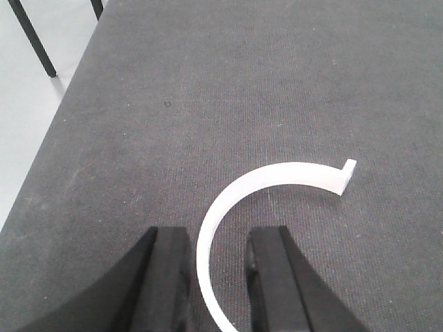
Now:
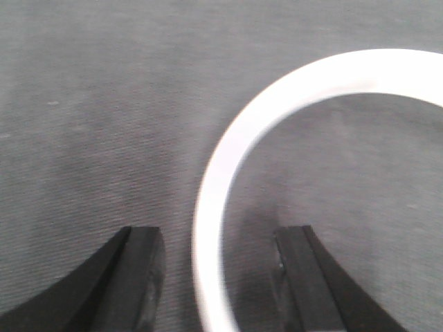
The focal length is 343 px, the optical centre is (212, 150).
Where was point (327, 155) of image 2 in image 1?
[264, 215]
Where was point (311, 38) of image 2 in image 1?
[253, 159]
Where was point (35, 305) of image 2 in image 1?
on the gripper
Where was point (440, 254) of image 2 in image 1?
[324, 260]
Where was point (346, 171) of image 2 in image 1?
[274, 222]
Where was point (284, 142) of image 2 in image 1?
[242, 210]
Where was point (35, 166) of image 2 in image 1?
[115, 233]
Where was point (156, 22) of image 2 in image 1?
[175, 157]
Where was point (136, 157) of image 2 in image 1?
[166, 224]
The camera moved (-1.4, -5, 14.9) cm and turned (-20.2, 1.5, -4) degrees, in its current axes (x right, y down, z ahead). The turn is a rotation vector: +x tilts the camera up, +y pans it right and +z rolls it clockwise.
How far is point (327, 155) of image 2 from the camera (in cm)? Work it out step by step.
Same point in image 1: (264, 215)
Lens distortion: small
Without the rotation = (264, 215) rotated by (20.2, -1.5, 4) degrees = (254, 96)
Shift in x = 254 - 327 = -73 px
Pixels from centre = 254 - 212 = 42 px
Depth = (focal length * move right - pixels from centre * move ahead) / shift = (343 * (-1.4) - 42 * 14.9) / (-73) = (-480.2 - 625.8) / (-73) = -1106 / (-73) = 15.2 cm
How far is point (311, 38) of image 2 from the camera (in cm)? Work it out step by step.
Same point in image 1: (253, 159)
Lens distortion: small
Without the rotation = (253, 159) rotated by (20.2, -1.5, 4) degrees = (249, 37)
Shift in x = 249 - 311 = -62 px
Pixels from centre = 249 - 212 = 37 px
Depth = (focal length * move right - pixels from centre * move ahead) / shift = (343 * (-1.4) - 37 * 14.9) / (-62) = (-480.2 - 551.3) / (-62) = -1031.5 / (-62) = 16.6 cm
